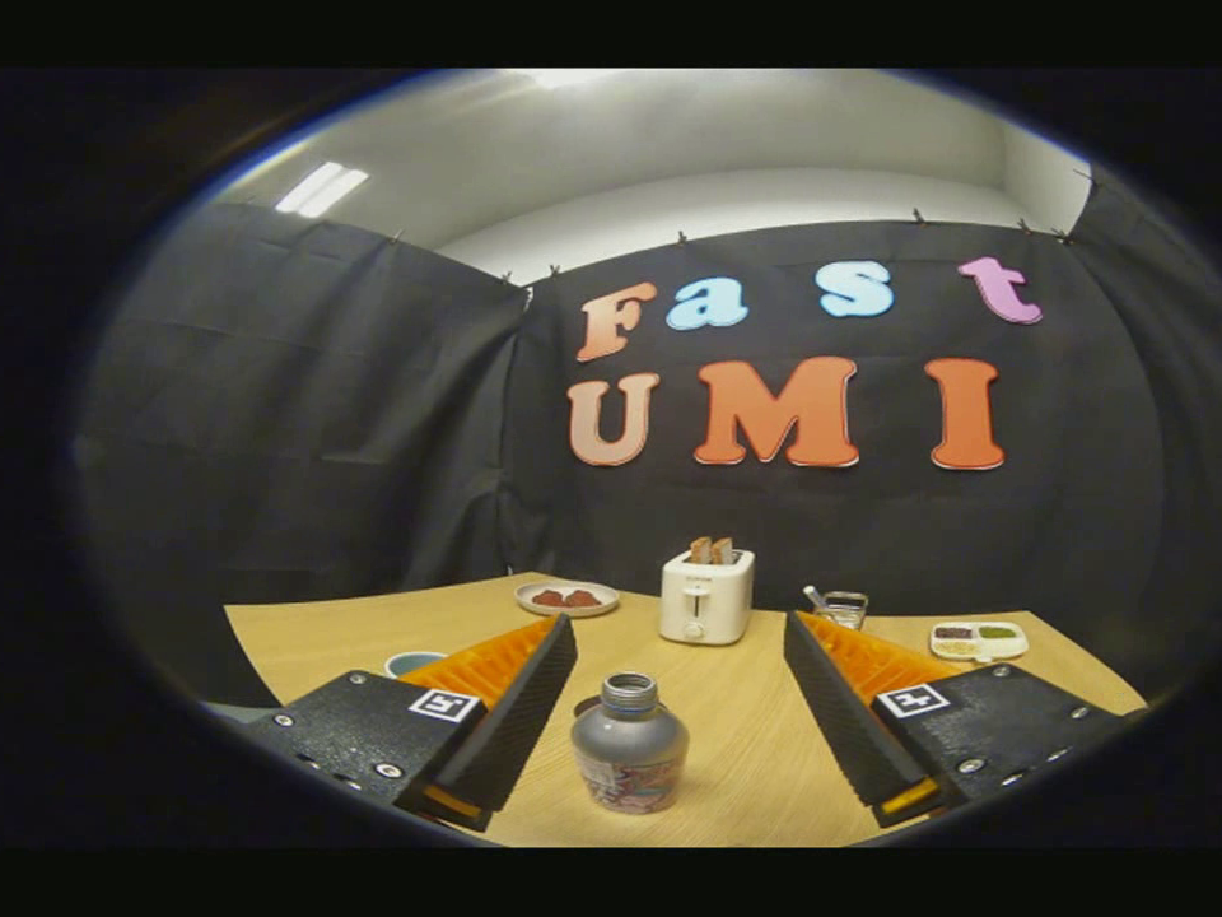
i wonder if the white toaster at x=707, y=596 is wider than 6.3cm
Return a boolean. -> True
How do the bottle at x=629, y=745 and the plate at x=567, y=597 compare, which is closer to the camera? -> The bottle
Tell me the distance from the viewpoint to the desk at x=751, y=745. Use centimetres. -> 30.6cm
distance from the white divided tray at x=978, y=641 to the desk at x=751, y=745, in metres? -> 0.424m
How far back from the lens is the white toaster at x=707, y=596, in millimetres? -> 577mm
